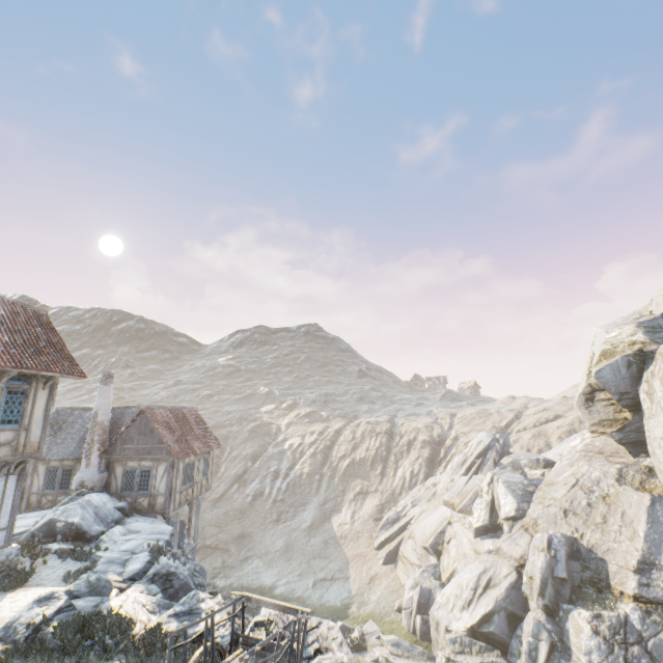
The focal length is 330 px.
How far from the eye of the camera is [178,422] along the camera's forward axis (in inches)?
890

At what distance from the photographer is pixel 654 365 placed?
19911 mm

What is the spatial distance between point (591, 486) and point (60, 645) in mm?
26875

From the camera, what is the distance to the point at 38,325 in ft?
45.6

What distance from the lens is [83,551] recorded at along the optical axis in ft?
43.3

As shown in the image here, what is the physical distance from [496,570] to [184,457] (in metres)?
21.2

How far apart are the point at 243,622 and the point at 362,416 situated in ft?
203

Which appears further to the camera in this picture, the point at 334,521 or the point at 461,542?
the point at 334,521

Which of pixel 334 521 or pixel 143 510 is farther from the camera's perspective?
pixel 334 521

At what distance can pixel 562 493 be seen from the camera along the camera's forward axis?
22.4 m

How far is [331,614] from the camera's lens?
25201 mm

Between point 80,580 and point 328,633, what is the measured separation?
7.89 meters

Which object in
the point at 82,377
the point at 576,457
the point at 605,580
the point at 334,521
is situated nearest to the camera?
the point at 82,377

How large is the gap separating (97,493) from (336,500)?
30359 mm

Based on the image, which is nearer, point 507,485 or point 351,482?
point 507,485

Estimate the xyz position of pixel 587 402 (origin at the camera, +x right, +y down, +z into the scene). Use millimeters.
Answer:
(19420, 5400, 25165)

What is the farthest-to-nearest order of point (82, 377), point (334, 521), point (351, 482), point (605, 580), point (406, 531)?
1. point (351, 482)
2. point (334, 521)
3. point (406, 531)
4. point (605, 580)
5. point (82, 377)

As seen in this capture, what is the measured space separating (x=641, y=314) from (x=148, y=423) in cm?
3345

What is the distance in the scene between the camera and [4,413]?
11.2 metres

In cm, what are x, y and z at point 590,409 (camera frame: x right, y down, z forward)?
(1955, 592, 2502)

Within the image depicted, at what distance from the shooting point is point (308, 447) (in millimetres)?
53955

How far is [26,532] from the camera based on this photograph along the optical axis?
14.8m

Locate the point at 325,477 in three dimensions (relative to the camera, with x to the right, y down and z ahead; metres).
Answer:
(-0.86, 20.49, 46.20)
